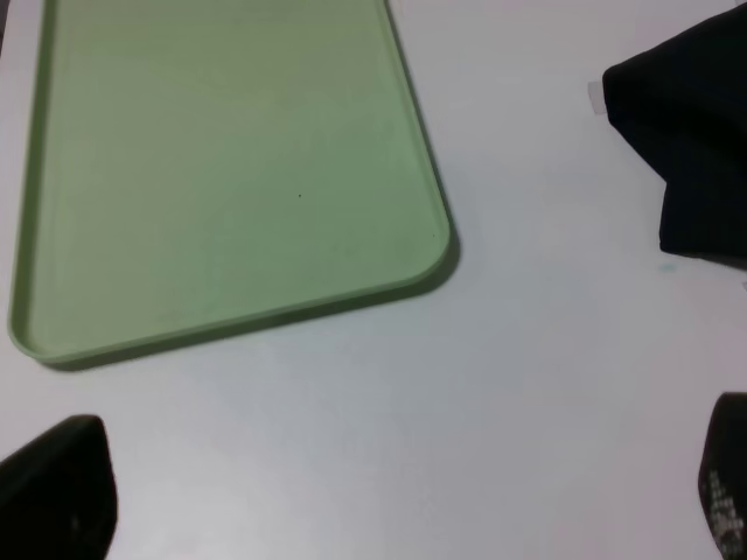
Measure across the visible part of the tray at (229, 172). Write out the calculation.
Physical size ≈ 26.5 cm
Edges: (26, 182), (437, 182)
Size in the image = 437 - 26 = 411 px
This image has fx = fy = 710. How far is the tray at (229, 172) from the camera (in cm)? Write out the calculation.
Depth = focal length × physical size / size in the image = 710 × 26.5 / 411 = 45.8 cm
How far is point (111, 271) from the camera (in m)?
0.43
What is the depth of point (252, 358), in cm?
39.5
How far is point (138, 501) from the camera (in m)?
0.36
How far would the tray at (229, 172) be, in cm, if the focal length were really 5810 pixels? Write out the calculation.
Depth = focal length × physical size / size in the image = 5810 × 26.5 / 411 = 374.6 cm
